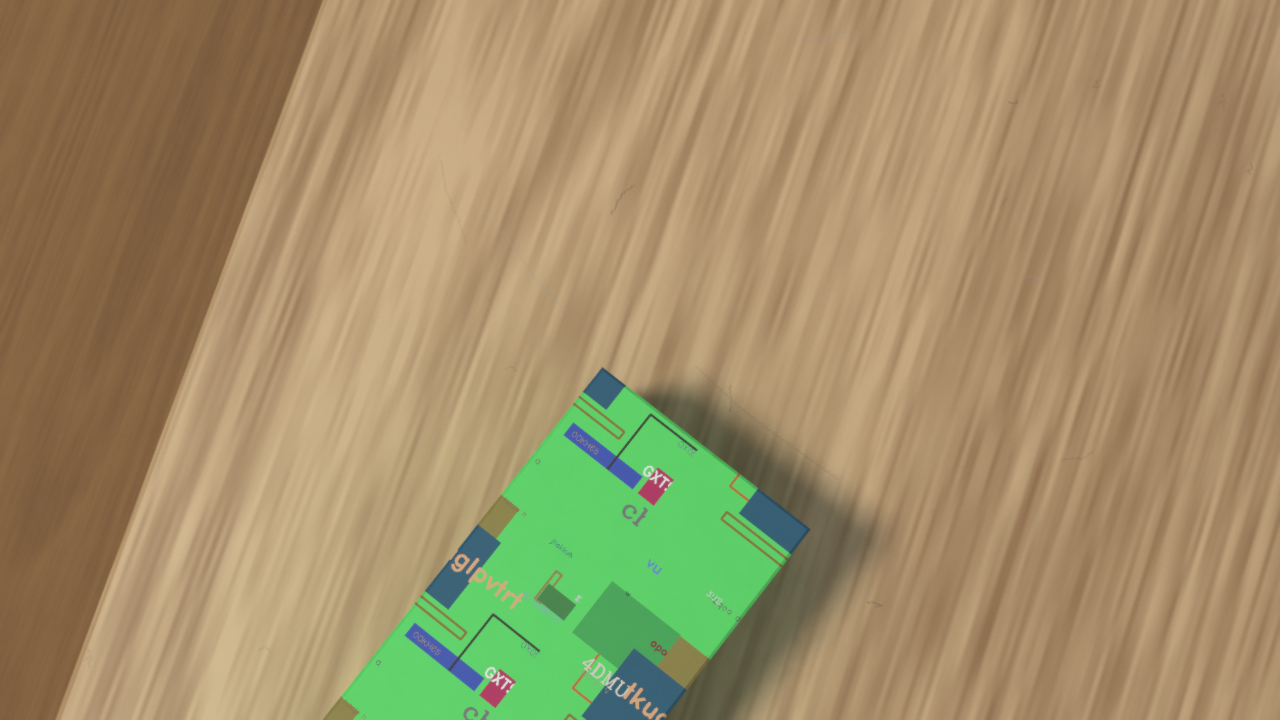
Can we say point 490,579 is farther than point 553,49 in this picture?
No

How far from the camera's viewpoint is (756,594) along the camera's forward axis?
55.8 centimetres

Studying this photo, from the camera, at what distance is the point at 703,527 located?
0.56 meters

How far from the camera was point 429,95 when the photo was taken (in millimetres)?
648

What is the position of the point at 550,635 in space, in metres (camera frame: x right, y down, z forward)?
(-0.024, 0.075, 0.556)

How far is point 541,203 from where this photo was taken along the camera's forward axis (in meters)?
0.64

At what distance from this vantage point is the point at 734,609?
55.7cm

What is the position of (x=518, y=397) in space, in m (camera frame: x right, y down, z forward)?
(-0.038, 0.012, 0.634)

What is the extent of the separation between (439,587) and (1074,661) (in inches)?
7.87

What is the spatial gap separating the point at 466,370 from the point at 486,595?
99 millimetres

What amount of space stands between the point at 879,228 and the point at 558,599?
0.547 ft

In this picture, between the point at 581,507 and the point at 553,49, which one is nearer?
the point at 581,507

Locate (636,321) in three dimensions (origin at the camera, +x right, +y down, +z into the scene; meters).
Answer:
(-0.001, -0.012, 0.638)

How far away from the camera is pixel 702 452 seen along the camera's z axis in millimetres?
563

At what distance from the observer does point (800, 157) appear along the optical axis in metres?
0.64

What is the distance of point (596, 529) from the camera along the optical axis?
1.838 ft

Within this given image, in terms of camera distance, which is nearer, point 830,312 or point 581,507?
point 581,507

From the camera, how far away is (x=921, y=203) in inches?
25.29

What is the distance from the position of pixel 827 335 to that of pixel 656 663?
5.23 inches

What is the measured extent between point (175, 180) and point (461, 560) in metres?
0.84

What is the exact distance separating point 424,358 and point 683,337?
0.265ft
